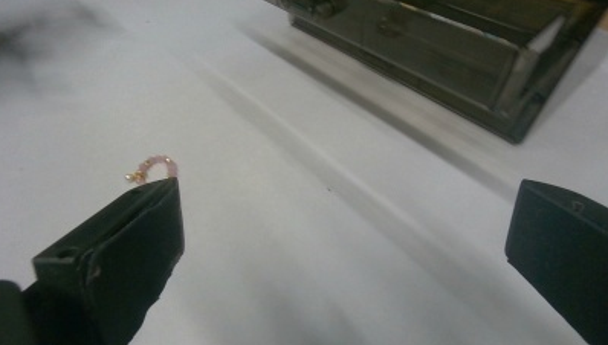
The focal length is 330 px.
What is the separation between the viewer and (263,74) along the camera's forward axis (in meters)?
0.280

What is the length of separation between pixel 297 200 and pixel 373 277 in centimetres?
6.1

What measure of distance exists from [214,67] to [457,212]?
0.740 ft

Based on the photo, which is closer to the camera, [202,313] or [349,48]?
[202,313]

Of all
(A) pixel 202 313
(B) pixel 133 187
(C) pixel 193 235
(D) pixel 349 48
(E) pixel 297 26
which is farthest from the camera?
(E) pixel 297 26

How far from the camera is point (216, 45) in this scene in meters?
0.314

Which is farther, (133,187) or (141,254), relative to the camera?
(133,187)

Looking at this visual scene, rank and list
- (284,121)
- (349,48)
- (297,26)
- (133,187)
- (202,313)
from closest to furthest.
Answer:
(202,313)
(133,187)
(284,121)
(349,48)
(297,26)

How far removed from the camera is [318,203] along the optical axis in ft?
0.638

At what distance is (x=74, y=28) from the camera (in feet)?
1.159

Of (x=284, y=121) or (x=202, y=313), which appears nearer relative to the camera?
(x=202, y=313)

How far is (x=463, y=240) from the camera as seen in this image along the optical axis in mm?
174

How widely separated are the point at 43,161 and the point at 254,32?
8.16 inches

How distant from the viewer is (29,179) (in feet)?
0.723

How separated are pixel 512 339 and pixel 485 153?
0.369 ft

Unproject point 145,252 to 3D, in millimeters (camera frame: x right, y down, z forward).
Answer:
(-34, 17, 71)

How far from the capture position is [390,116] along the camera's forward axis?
23.8 centimetres

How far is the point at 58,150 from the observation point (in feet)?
0.774

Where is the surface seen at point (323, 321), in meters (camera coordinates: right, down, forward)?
(0.009, 0.069, 0.153)

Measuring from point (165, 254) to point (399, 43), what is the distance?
0.437ft

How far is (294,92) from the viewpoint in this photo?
26.2 centimetres

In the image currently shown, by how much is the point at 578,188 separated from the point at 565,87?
0.332ft

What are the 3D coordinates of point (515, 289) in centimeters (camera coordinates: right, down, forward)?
(10.1, 5.6, 15.6)
